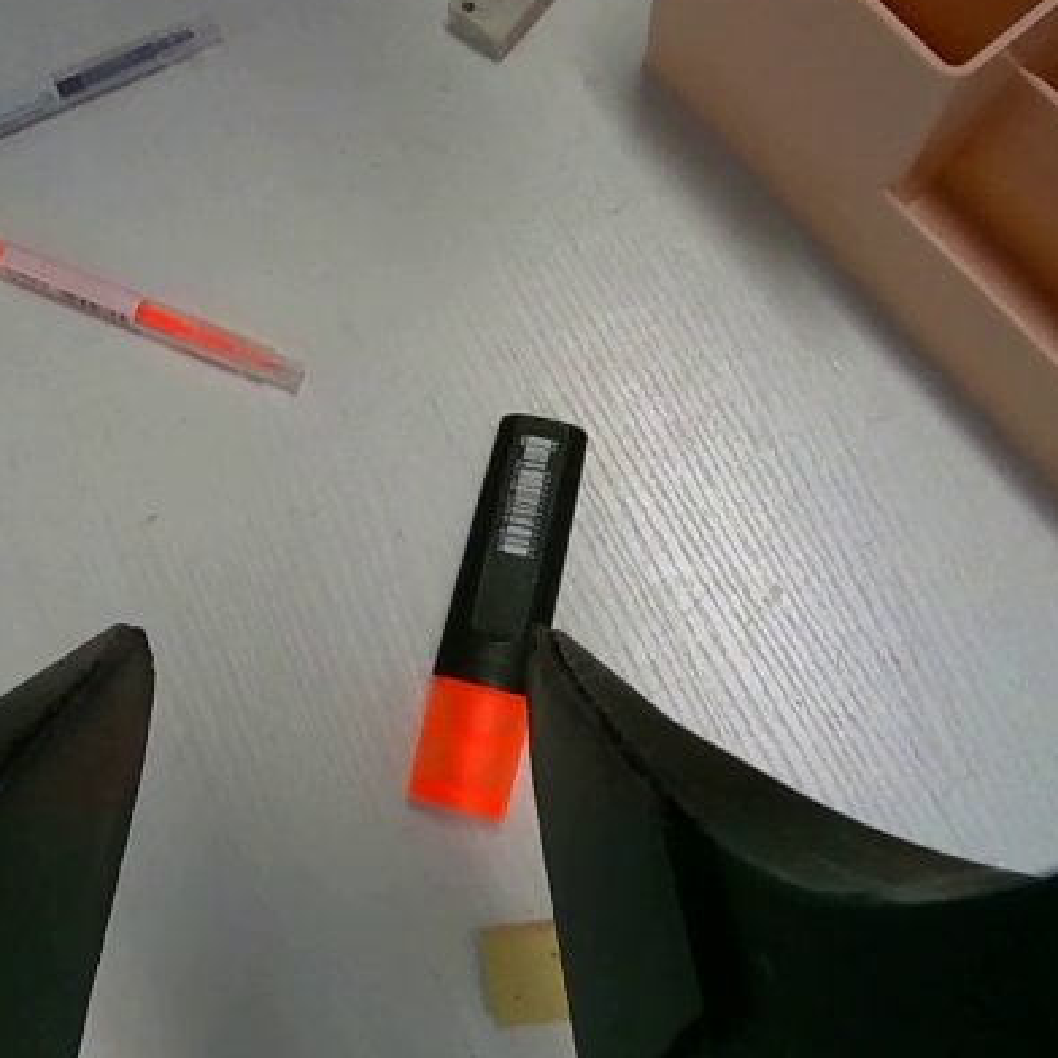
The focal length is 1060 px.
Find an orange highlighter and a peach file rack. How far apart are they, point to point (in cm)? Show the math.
Orange highlighter: pixel (473, 738), depth ≈ 26.8 cm
Peach file rack: pixel (978, 74), depth ≈ 20.8 cm
Gap in the image plane ≈ 17.2 cm
Depth gap = 26.8 − 20.8 = 6.0 cm
Total distance = √(gap in the image plane² + depth gap²) = √(17.2² + 6.0²) = 18.2 cm
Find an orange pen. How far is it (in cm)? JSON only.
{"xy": [76, 290], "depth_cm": 31.7}
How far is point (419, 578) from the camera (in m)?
0.291
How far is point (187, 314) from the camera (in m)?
0.314
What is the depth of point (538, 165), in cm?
30.5
